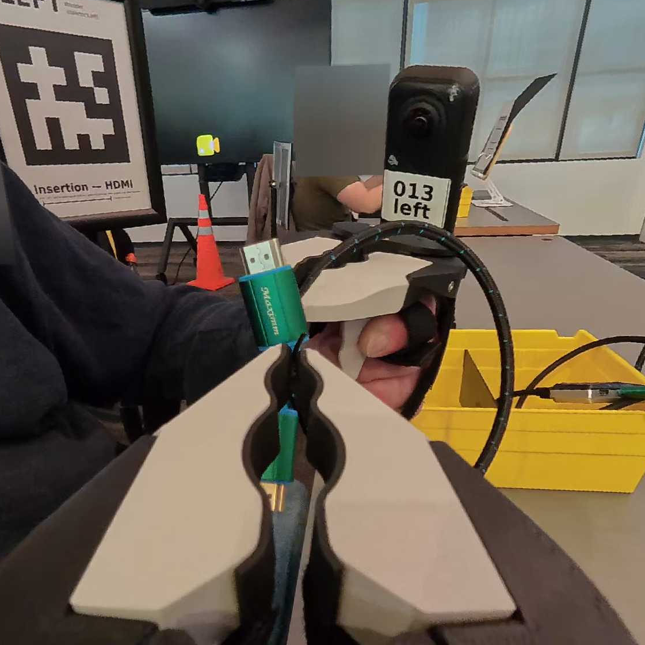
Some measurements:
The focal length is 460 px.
> Taking depth into account, what's the distance between pixel [49, 494] and pixel [375, 200]? Reply in plain English.
The vector from pixel [49, 494] to pixel [375, 200] has a length of 204.3 cm.
> Guess how far pixel [504, 37] is from the lens. Reply in plain English.
Looking through the camera, pixel [504, 37] is about 472.8 cm away.
> How much extra depth does pixel [375, 200] have over pixel [429, 372]? Reply in plain English.
Relative to pixel [429, 372], pixel [375, 200] is further back by 190.6 cm.
> Tell me the distance between pixel [424, 381] and pixel [504, 37]. Reply in plain English.
Pixel [504, 37] lies at a distance from pixel [424, 381] of about 531.5 cm.
> Please give distance of pixel [429, 372] from pixel [388, 506]. Reply in plain English.
Going straight from pixel [429, 372] to pixel [388, 506] covers 19.9 cm.
> Need depth of pixel [49, 494] from the camera. Reply in plain English.
The range from the camera to pixel [49, 494] is 26.2 cm.
